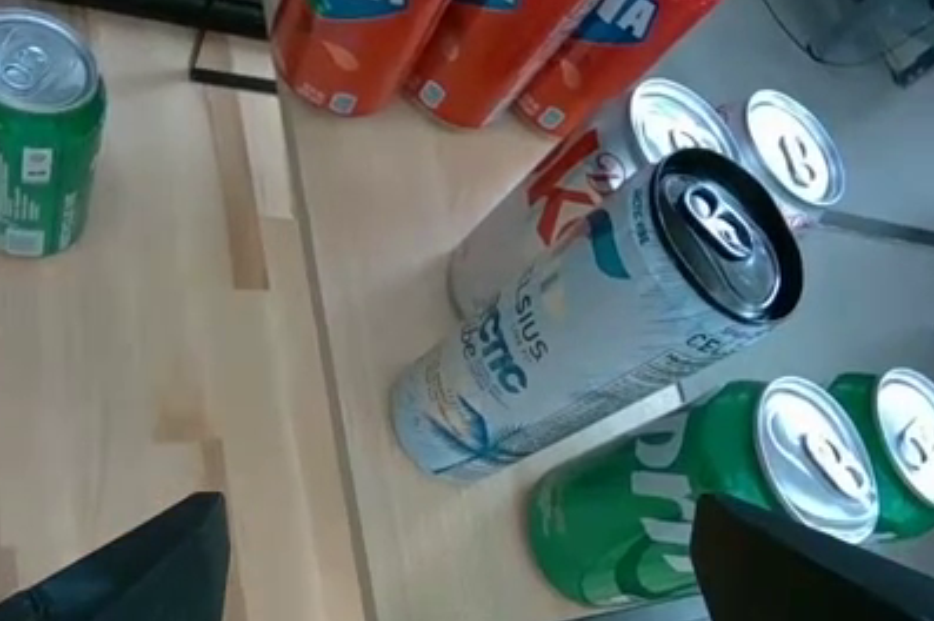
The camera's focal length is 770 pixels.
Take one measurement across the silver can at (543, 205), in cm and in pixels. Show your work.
Physical span ~ 12.5 cm
Edge pixels: (450, 262), (710, 106)
Apparent span = sqrt((710 - 450)**2 + (262 - 106)**2) = 303 px
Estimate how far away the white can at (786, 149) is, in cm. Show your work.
Physical span ~ 5.3 cm
Edge pixels: (748, 100), (830, 206)
Apparent span = sqrt((830 - 748)**2 + (206 - 100)**2) = 134 px
Depth = focal length * physical span / apparent span = 770 * 5.3 / 134 = 30.5 cm
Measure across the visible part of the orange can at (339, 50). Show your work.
Physical span ~ 6.4 cm
Edge pixels: (274, 50), (419, 50)
Apparent span = 419 - 274 = 145 px
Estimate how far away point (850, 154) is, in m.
2.61
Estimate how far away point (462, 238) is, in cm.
37.2
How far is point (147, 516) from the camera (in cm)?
40.3
